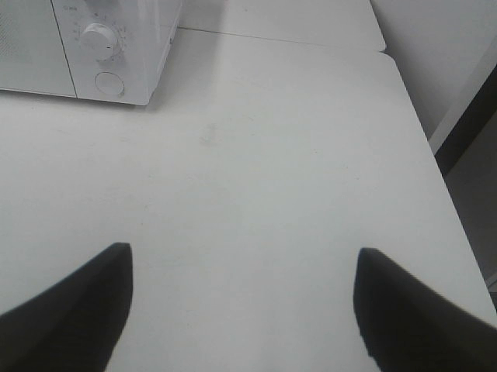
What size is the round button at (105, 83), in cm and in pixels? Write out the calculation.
Physical size ≈ 3.5 cm
Edge pixels: (94, 81), (123, 86)
Size in the image = sqrt((123 - 94)^2 + (86 - 81)^2) = 29 px
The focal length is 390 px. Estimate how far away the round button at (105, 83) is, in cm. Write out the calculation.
Distance from the camera = focal length * physical size / size in the image = 390 * 3.5 / 29 = 47.1 cm
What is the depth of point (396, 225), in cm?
43.3
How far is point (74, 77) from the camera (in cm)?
48.2
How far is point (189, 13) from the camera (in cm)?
70.9
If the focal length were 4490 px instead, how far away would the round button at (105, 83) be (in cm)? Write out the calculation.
Distance from the camera = focal length * physical size / size in the image = 4490 * 3.5 / 29 = 541.9 cm
